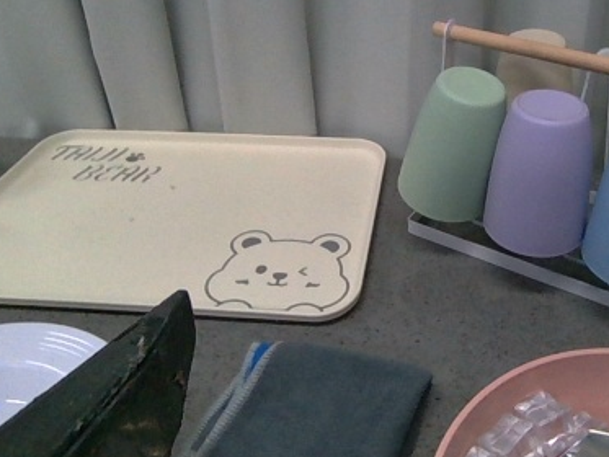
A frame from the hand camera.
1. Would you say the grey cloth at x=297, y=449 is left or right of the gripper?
Easy: left.
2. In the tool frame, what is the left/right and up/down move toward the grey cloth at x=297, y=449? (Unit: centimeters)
It's 6.5cm to the left and 26.8cm down in the gripper's frame.
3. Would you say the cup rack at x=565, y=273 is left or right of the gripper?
Easy: right.
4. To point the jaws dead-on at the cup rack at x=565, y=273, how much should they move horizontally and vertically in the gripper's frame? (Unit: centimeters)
The sideways and vertical offset from the gripper's axis to the cup rack at x=565, y=273 is 12.7cm to the right and 26.5cm down.
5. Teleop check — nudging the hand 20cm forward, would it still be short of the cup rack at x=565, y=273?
Yes.
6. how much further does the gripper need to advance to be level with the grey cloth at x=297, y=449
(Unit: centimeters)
Roughly 17.0cm.
